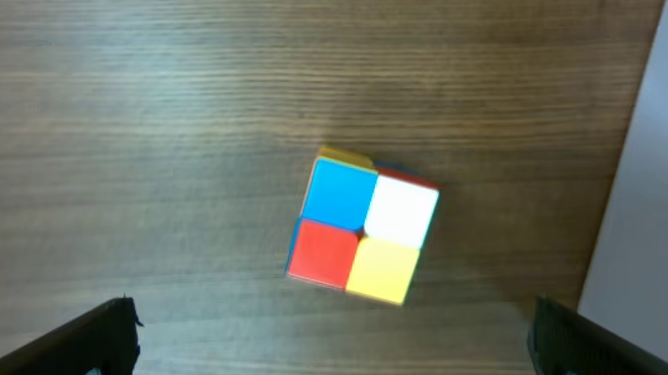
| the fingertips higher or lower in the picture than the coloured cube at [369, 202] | lower |
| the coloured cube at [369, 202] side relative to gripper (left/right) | right |
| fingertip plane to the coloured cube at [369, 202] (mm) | 66 |
